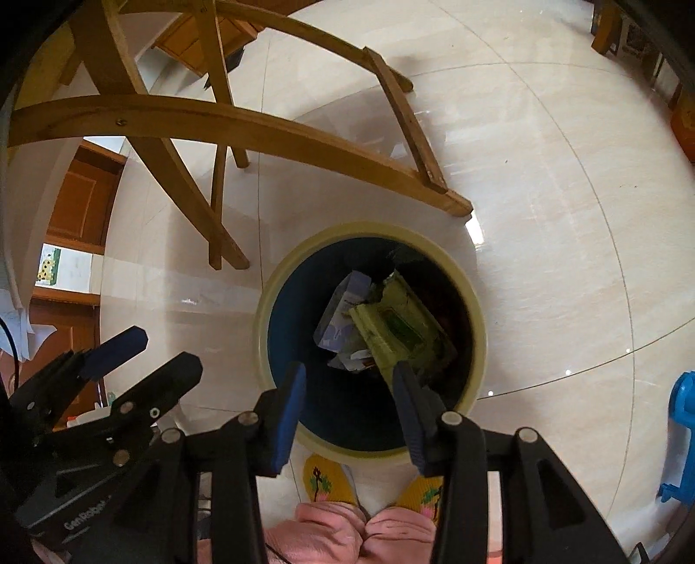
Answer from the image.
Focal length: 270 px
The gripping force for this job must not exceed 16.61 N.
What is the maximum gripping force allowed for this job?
16.61 N
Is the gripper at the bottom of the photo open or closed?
The gripper is open.
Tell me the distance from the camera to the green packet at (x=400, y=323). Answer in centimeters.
Roughly 32.8 centimeters.
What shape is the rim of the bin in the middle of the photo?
Round
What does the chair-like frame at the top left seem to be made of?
It seems to be made of wood.
